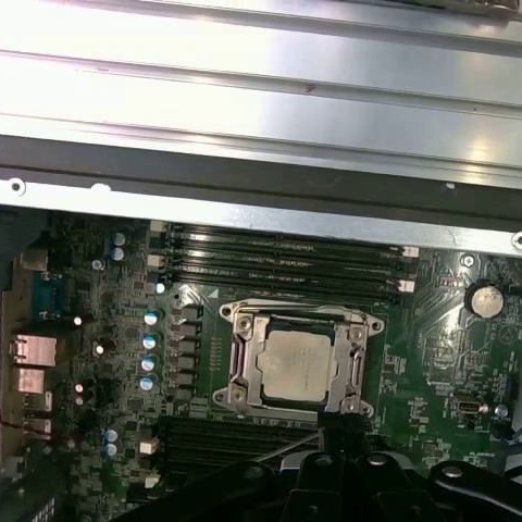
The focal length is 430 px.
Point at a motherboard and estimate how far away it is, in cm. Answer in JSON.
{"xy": [212, 337], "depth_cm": 27.4}
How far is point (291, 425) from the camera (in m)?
0.279
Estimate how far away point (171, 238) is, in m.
0.261
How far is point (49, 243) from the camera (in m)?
0.256
